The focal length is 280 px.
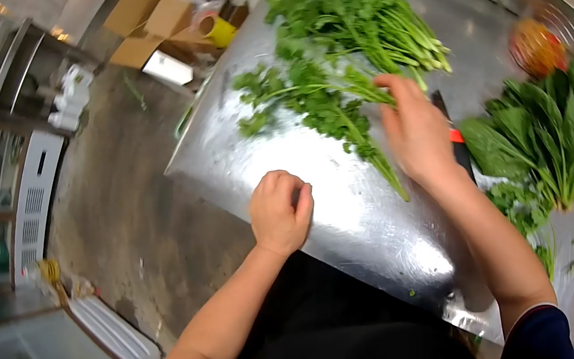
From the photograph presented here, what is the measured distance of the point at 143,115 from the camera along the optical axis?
1.421 meters

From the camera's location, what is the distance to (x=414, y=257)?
35.2 centimetres

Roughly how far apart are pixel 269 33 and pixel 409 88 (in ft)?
0.981

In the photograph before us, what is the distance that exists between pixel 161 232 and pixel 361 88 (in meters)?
1.270

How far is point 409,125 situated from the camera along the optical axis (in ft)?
0.851

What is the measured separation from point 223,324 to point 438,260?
30.2 cm

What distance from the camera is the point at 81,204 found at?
4.971 ft

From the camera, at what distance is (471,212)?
240 mm

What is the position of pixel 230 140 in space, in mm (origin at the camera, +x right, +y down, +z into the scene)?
(-94, -65, 454)

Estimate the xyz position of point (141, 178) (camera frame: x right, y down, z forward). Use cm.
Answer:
(-78.4, -1.9, 136.1)

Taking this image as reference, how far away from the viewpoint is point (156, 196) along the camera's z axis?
4.285 ft

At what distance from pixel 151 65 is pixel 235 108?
0.897 meters

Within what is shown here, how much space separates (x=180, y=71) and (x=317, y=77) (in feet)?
3.007

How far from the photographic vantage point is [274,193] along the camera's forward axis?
0.370m

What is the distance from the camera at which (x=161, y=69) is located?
105.6cm

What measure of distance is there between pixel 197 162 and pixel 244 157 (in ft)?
0.285

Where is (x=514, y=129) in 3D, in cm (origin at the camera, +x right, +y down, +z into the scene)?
(32.1, -7.8, 29.2)

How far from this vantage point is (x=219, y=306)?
0.995ft
